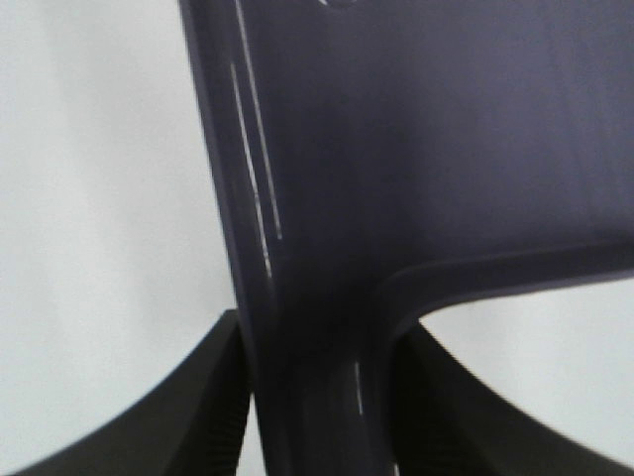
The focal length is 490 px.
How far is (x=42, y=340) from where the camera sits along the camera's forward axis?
21.9cm

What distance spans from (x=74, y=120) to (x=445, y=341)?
0.647ft

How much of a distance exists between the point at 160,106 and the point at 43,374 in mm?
130

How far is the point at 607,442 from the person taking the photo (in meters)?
0.238

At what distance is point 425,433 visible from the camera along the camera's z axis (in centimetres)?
8.3

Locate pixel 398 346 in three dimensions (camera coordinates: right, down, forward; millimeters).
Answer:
(17, 27, 101)

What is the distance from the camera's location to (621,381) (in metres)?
0.238

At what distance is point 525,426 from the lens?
0.233 ft

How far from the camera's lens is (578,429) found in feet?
0.777

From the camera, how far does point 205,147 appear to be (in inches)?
8.69

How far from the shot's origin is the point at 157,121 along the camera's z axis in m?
0.222

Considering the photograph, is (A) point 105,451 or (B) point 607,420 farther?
(B) point 607,420

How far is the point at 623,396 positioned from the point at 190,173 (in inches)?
9.15

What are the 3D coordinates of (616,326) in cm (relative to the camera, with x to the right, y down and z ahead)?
(14.5, 5.3, 23.8)

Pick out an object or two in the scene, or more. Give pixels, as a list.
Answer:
- dustpan (416, 160)

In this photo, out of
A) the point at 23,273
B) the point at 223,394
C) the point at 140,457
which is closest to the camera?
the point at 140,457

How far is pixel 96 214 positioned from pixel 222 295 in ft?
0.218

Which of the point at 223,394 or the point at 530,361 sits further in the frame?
the point at 530,361
